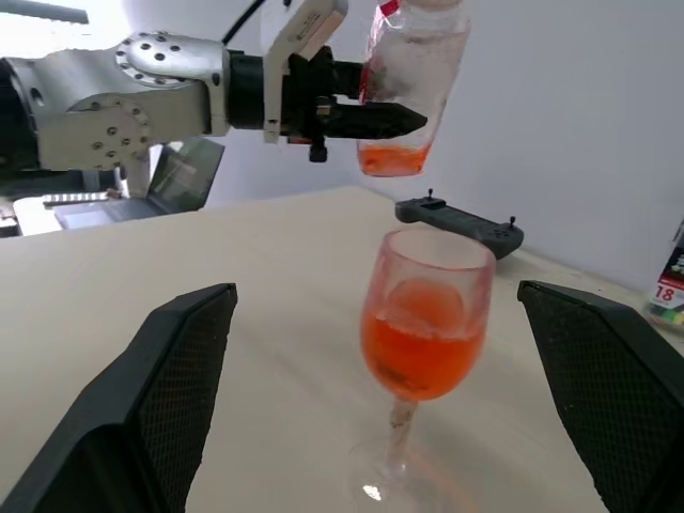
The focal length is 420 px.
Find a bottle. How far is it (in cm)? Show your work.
Position in the image: (412, 80)
Opposite edges: (362, 78), (449, 93)
Apparent span = √((449 − 362)² + (93 − 78)²) = 88 px
Actual span ≈ 6.2 cm
Depth = focal length × actual span ÷ apparent span = 420 × 6.2 ÷ 88 = 29.6 cm
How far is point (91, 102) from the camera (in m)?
0.238
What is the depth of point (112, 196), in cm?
109.7
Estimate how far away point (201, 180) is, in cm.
103.3
